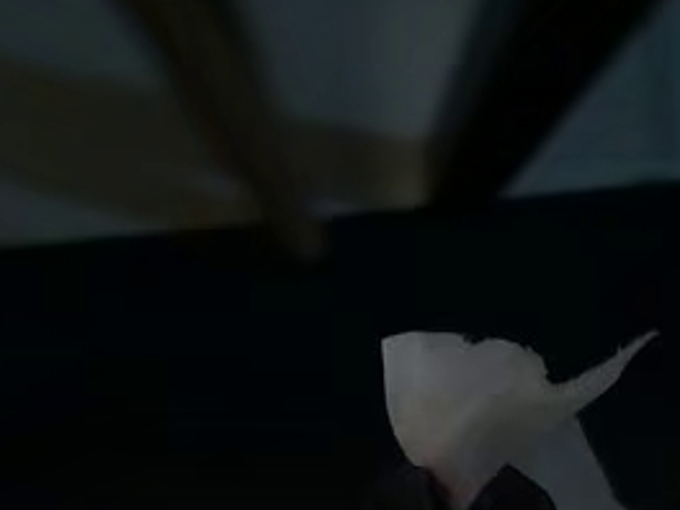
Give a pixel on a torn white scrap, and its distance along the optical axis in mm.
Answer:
[500, 415], 111 mm

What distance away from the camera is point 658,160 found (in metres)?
0.697

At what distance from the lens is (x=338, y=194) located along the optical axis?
67.5cm

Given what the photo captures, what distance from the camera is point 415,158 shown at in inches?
26.98

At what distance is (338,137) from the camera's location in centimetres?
68.2

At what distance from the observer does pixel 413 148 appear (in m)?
0.686

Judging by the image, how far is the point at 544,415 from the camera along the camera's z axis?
0.119m
